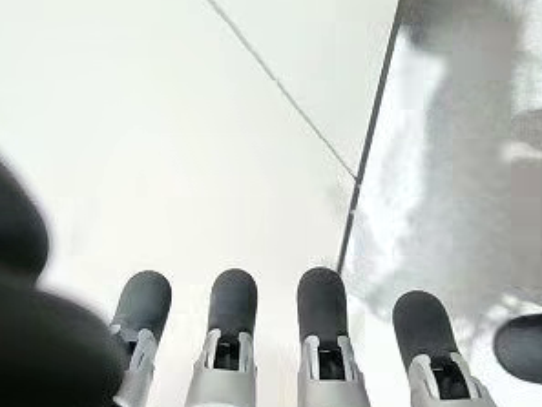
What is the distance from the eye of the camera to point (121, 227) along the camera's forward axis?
240mm

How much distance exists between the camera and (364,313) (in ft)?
1.761

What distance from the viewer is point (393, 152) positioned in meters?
0.573

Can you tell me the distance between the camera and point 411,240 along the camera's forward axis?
54.1 cm

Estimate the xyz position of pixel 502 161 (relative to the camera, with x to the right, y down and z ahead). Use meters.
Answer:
(0.214, -0.036, 0.534)

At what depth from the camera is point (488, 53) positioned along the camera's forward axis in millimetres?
569

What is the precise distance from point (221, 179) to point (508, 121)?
0.347 m

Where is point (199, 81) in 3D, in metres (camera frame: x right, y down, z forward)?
(-0.036, -0.060, 0.282)

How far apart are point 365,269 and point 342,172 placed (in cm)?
12.7

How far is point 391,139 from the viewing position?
0.578 m

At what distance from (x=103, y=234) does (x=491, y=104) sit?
0.440 meters

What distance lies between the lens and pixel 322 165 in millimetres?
428

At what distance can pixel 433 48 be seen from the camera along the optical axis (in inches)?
23.23

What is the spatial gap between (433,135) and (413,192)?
0.059 m

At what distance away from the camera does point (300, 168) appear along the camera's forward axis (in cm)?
39.3

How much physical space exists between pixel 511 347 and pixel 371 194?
19.8 cm

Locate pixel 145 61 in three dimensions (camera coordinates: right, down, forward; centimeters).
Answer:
(-5.6, -6.1, 24.5)
